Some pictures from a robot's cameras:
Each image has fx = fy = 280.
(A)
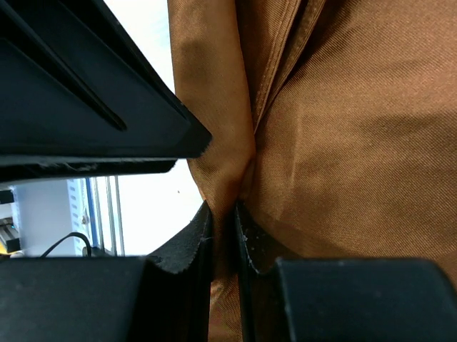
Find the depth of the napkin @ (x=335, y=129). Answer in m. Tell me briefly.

Around 0.114 meters.

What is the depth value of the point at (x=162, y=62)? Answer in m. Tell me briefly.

About 0.185 meters.

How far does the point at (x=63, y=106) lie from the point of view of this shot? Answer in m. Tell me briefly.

Depth: 0.086 meters.

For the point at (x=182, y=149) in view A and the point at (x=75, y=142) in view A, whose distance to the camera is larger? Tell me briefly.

The point at (x=182, y=149) in view A, by depth.

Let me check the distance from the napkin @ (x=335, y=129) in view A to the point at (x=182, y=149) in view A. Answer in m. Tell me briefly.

Roughly 0.063 meters in a straight line.

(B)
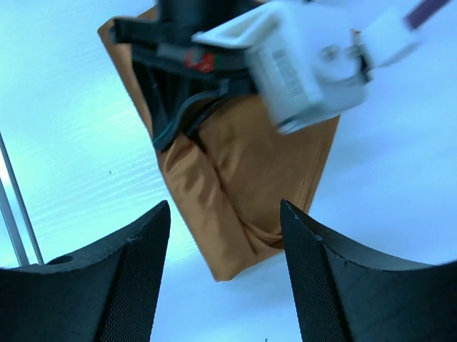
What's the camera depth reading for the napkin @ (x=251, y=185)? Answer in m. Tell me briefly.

I'd estimate 0.259 meters.

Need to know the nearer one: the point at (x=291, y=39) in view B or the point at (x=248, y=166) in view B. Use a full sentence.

The nearer one is the point at (x=291, y=39) in view B.

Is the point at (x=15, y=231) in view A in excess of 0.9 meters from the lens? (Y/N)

N

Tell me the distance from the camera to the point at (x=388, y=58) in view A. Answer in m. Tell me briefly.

Approximately 0.100 meters.

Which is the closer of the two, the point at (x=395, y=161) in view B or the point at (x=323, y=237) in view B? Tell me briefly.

Going with the point at (x=323, y=237) in view B.

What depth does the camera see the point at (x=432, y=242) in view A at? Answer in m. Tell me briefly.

Roughly 0.096 meters.

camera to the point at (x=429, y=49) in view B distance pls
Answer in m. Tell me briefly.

Roughly 0.253 meters.

